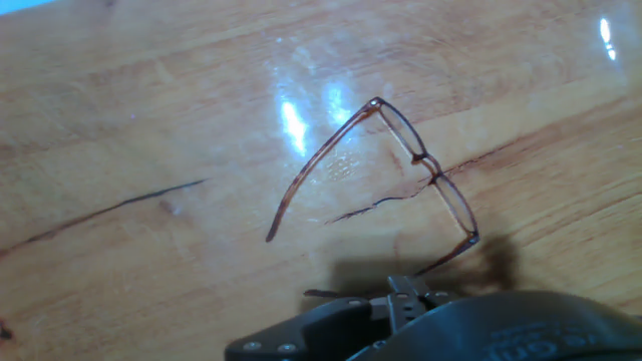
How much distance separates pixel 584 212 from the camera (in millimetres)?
361

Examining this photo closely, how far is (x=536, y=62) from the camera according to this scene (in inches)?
14.17

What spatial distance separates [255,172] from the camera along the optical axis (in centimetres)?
36.0

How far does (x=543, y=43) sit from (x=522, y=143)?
0.081 m

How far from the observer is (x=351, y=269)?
14.20 inches

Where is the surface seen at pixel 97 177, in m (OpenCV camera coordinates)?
(-0.181, -0.004, 0.360)

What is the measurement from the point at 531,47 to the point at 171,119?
0.290m

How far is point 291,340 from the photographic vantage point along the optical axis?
114mm

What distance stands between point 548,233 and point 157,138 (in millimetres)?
317

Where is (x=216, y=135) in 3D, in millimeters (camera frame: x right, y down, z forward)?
(-88, -37, 360)

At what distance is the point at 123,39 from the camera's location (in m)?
0.359

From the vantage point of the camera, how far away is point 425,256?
361mm

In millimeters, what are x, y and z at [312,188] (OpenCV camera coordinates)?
(-12, 4, 360)

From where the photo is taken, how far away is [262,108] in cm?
36.0

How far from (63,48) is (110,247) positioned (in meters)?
0.161

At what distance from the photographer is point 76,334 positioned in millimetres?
360

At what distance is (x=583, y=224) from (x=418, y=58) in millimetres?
185

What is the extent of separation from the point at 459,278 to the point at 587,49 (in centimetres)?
20.7
